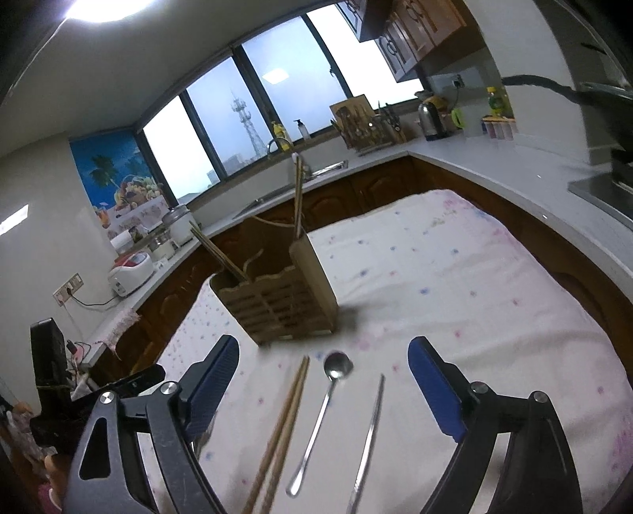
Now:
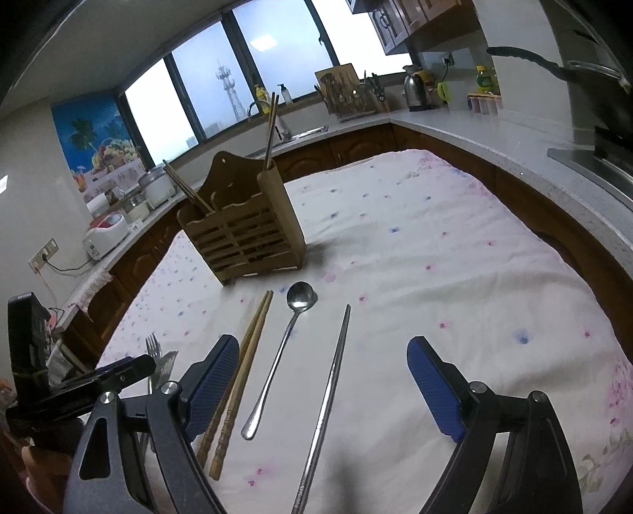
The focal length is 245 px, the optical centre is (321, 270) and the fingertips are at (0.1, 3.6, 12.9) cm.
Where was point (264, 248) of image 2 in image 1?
[298, 315]
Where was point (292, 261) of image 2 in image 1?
[326, 327]
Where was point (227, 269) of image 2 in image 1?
[262, 332]
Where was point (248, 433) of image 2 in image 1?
[292, 491]
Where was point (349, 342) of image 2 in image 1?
[385, 411]
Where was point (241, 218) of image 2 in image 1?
[275, 289]
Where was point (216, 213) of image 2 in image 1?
[250, 284]
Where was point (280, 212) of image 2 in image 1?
[313, 283]
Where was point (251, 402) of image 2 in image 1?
[294, 464]
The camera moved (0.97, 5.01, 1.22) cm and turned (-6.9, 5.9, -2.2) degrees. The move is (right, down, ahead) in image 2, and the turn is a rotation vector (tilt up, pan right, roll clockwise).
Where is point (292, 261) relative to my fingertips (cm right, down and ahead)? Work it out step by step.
Same point in image 1: (326, 327)
Lens distortion: small
Corrected for the turn = (326, 327) rotated by (6.9, -5.9, 2.2) degrees = (299, 296)
Shift in y = 296 − 261 = 35 px
Pixels from centre = 296 − 270 = 26 px
Depth = (focal length × move down − pixels from centre × move ahead) / shift = (245 × 5.01 − 26 × 1.22) / 35 = (1227.45 − 31.72) / 35 = 1195.73 / 35 = 34.2 cm
Right of the camera = (x − centre x) × depth / focal length = (292 − 321) × 34.2 / 245 = -4.0 cm
Down from the camera = (y − centre y) × depth / focal length = (261 − 270) × 34.2 / 245 = -1.3 cm
Offset = (right, down, depth) − fingertips = (-4.0, -1.3, 34.2) − (0.1, 3.6, 12.9) = (-4.1, -4.9, 21.3) cm
Is that point where the fingertips would close? no
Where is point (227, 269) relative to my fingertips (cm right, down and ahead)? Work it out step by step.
Same point in image 1: (262, 332)
Lens distortion: too large to triangulate
Estimated depth ≈ 35.4 cm
Right of the camera ≈ -14.3 cm
Down from the camera ≈ -0.2 cm
Offset = (right, down, depth) − fingertips = (-14.3, -0.2, 35.4) − (0.1, 3.6, 12.9) = (-14.4, -3.8, 22.5) cm
Is that point where the fingertips would close? no
